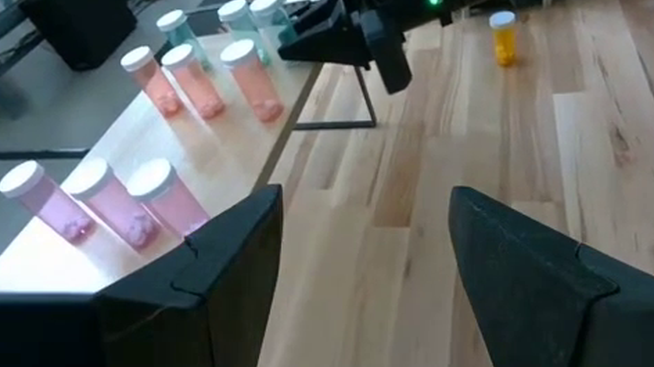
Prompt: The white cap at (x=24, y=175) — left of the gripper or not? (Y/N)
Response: Y

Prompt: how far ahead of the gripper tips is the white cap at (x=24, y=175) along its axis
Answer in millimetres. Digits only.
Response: 161

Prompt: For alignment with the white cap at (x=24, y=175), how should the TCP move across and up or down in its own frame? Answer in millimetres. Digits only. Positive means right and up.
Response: (-210, -70)

